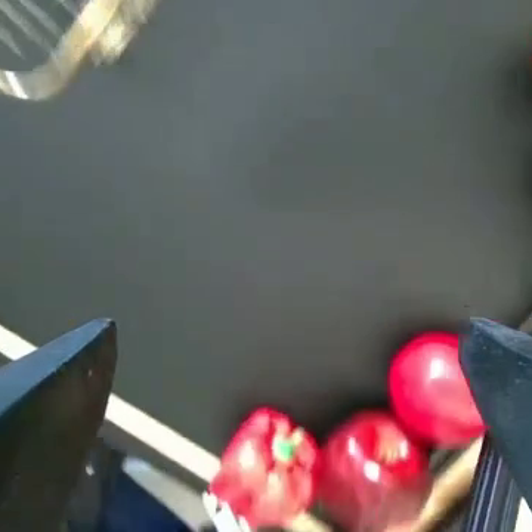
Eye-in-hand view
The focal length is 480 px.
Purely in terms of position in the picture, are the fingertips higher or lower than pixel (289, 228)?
lower
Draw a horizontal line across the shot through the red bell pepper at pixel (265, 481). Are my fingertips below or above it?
above
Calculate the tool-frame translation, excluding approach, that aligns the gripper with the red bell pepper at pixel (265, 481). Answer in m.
left: 0.005, then down: 0.216
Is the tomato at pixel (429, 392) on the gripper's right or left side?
right
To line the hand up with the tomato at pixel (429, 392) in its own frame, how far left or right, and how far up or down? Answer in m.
right: 0.107, then down: 0.141
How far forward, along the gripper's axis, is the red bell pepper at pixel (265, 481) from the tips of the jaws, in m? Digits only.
0.180
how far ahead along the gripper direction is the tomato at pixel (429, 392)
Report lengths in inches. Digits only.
7.2
